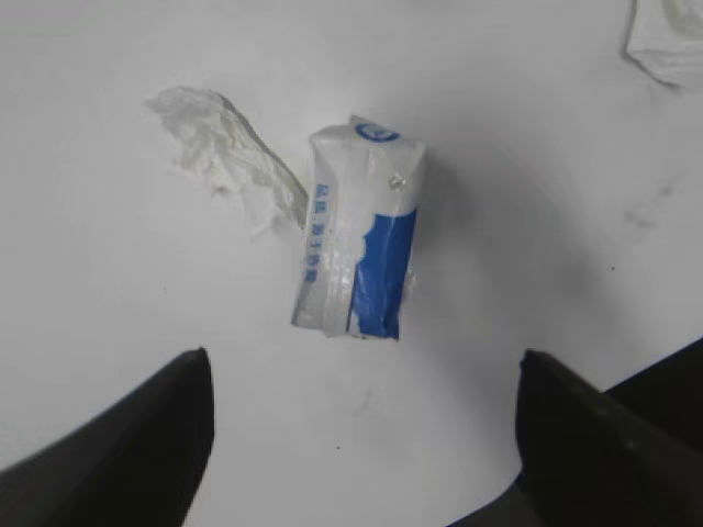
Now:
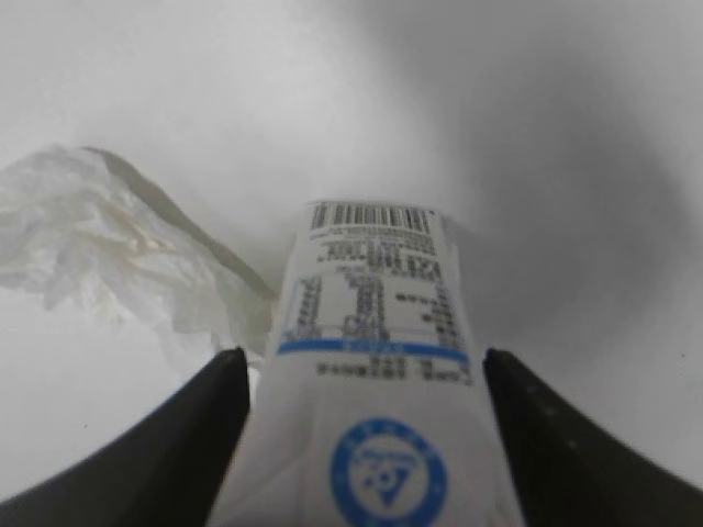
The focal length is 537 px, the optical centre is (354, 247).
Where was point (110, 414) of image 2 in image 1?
[183, 279]
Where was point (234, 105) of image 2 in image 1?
[297, 69]
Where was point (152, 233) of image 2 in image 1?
[241, 135]
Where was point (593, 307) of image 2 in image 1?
[504, 210]
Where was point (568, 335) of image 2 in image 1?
[489, 230]
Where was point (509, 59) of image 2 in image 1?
[451, 53]
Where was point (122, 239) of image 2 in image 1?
[226, 135]
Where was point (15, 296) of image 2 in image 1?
[139, 186]
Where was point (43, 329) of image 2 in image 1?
[151, 211]
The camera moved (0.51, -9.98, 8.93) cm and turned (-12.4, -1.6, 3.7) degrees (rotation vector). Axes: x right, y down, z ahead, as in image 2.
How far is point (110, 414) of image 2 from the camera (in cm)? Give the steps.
Match in image 1: (183, 279)
Lens distortion: small
With the camera's turn undone = (183, 279) rotated by (12.4, 1.6, -3.7) degrees = (197, 173)
Parallax in y = 173 − 414 = -241 px
Pixels from centre = 173 − 247 = -74 px
Depth = (focal length × move down − pixels from centre × move ahead) / parallax = (537 × (-9.98) − (-74) × 8.93) / (-241) = (-5359.26 − (-660.82)) / (-241) = -4698.44 / (-241) = 19.5 cm
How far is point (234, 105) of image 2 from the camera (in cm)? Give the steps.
Match in image 1: (297, 69)
Lens distortion: small
With the camera's turn undone = (297, 69) rotated by (12.4, 1.6, -3.7) degrees = (291, -67)
Parallax in y = -67 − 105 = -172 px
Pixels from centre = -67 − 247 = -314 px
Depth = (focal length × move down − pixels from centre × move ahead) / parallax = (537 × (-9.98) − (-314) × 8.93) / (-172) = (-5359.26 − (-2804.02)) / (-172) = -2555.24 / (-172) = 14.9 cm
